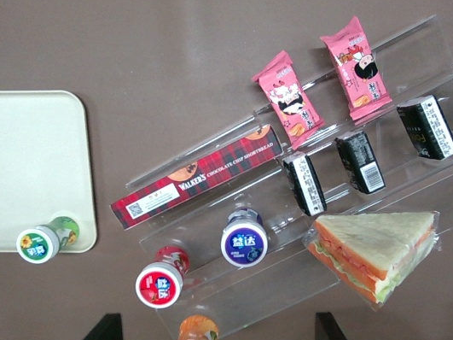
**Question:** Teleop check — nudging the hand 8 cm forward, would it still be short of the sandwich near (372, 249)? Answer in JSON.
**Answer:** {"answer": true}

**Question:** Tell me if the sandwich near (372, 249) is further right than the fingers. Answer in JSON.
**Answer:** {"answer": true}

